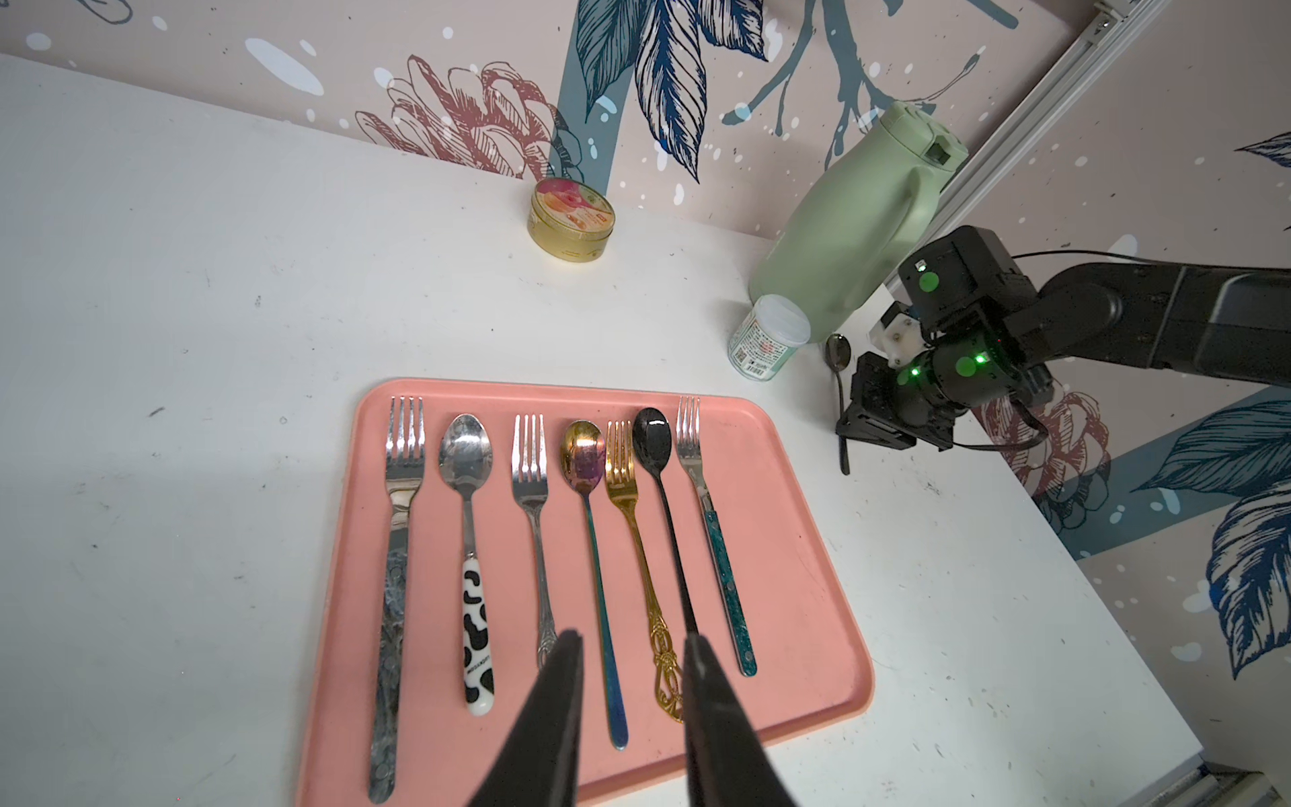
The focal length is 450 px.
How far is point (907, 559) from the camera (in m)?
0.46
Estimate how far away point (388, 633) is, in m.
0.26
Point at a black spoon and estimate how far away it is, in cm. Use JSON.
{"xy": [652, 432], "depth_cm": 39.8}
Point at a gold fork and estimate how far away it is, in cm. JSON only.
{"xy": [620, 472], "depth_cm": 38.5}
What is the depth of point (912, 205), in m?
0.43
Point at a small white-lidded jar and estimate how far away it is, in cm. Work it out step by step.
Position in the image: (773, 331)
Edge pixels: (746, 316), (787, 358)
Size in pixels = sqrt((787 - 746)^2 + (358 - 316)^2) = 59 px
True size ≈ 6.1 cm
Distance = focal length * true size / size in pixels = 450 * 6.1 / 59 = 46.5 cm
